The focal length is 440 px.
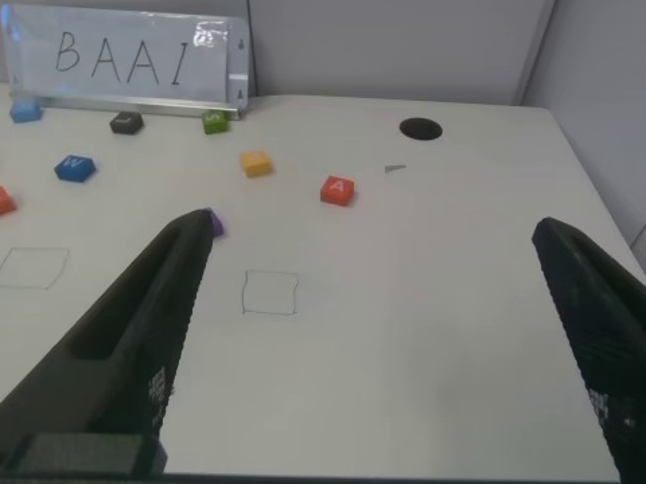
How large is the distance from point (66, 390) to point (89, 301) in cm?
35.8

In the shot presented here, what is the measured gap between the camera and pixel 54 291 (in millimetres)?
397

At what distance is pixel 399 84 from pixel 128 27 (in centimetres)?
38.6

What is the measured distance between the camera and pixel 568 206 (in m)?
0.487

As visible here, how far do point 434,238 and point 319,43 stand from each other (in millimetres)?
353

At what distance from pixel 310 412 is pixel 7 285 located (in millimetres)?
300

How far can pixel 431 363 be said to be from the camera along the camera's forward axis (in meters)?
0.345

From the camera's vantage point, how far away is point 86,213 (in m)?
0.472

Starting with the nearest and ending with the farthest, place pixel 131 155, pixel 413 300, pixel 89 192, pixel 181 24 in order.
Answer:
pixel 413 300, pixel 89 192, pixel 131 155, pixel 181 24

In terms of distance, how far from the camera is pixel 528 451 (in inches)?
11.63

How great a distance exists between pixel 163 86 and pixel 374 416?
52.0cm

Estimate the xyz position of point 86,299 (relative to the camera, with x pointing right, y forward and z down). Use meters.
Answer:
(-0.208, 0.391, 0.051)

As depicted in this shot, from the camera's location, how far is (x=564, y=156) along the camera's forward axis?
22.01 inches

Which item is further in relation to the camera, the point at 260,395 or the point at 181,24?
the point at 181,24

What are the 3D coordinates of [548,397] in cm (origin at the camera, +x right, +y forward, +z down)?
(17.2, 32.4, 11.9)

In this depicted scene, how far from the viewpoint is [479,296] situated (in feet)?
1.292

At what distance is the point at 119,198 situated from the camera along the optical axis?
19.31 inches

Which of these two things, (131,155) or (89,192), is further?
(131,155)

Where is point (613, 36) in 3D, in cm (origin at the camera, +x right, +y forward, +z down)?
(34.1, 49.8, -24.1)

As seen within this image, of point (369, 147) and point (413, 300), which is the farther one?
point (369, 147)

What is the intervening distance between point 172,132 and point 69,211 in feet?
0.576

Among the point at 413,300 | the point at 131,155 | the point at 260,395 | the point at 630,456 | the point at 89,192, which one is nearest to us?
the point at 630,456

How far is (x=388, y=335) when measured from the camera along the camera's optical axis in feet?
1.194
